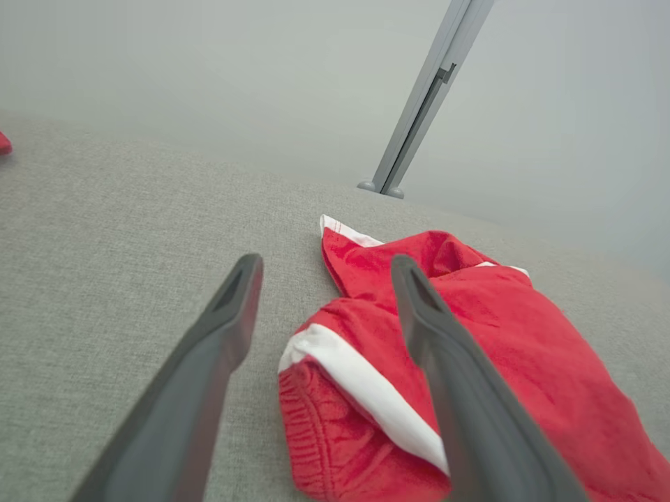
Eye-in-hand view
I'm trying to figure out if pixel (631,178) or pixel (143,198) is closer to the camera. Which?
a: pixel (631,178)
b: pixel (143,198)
b
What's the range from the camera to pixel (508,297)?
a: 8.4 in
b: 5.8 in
a
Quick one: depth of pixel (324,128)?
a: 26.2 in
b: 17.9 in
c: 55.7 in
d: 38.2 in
a
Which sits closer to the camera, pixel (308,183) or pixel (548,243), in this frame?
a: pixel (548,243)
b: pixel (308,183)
b
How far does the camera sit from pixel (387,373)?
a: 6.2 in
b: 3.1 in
a
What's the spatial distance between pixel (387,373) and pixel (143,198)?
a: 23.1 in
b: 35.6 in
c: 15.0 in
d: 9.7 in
d
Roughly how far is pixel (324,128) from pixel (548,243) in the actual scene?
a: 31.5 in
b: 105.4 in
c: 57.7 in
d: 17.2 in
d
